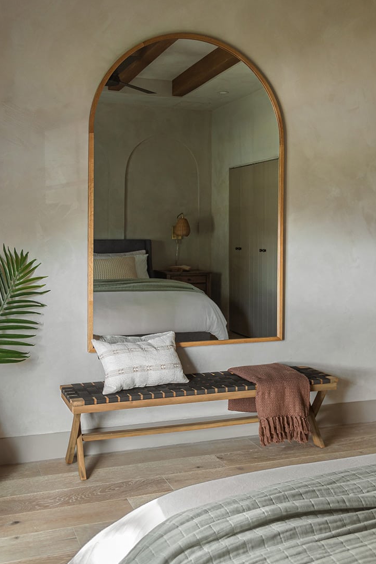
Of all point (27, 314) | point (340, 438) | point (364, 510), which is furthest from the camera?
point (340, 438)

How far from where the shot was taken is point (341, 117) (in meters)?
3.89

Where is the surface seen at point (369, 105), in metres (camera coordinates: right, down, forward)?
(1.17, -1.14, 3.96)

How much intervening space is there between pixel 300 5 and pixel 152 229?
5.51ft

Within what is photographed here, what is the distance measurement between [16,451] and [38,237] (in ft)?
3.67

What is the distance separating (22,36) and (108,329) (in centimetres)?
161

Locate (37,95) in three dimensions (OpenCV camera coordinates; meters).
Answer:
(-0.79, -0.98, 3.16)

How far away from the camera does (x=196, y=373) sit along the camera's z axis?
359 centimetres

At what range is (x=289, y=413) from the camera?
134 inches

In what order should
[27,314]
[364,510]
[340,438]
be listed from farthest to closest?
1. [340,438]
2. [27,314]
3. [364,510]

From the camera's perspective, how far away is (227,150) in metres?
3.60

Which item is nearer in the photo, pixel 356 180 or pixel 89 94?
pixel 89 94

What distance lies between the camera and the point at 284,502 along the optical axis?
1445 mm

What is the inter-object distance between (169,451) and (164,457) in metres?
0.08

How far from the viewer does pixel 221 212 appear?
3.63 m

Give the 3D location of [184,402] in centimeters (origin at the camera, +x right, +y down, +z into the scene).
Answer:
(-2, 61, 317)

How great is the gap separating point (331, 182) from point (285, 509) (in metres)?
2.81

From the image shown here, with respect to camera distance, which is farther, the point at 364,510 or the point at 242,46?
the point at 242,46

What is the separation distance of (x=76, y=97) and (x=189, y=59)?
2.33 ft

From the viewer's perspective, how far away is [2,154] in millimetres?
3107

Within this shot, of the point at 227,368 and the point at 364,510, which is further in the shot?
the point at 227,368

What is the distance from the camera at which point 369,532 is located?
4.46 feet

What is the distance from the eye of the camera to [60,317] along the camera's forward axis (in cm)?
328
